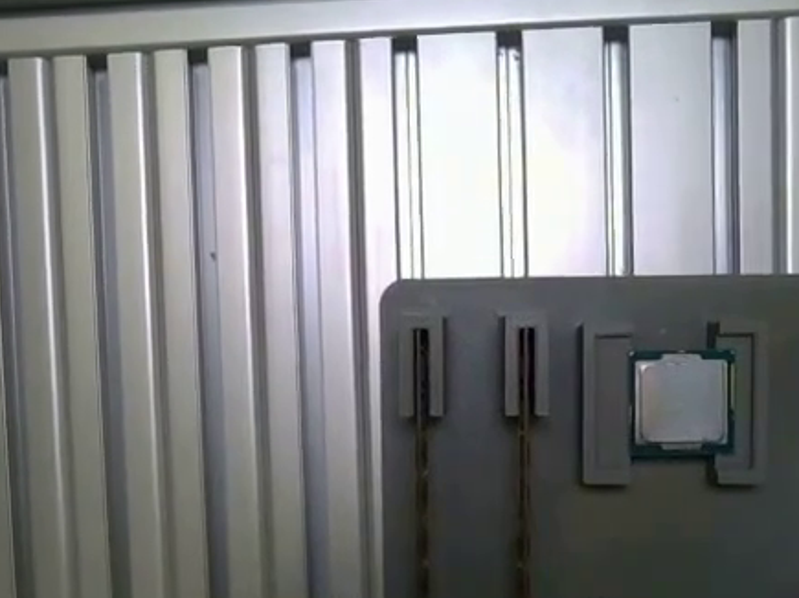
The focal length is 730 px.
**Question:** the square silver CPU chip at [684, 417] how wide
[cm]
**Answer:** The square silver CPU chip at [684, 417] is roughly 3.5 centimeters across.

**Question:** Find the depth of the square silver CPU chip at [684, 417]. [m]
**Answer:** Along the camera's viewing axis, the square silver CPU chip at [684, 417] is 0.253 meters out.

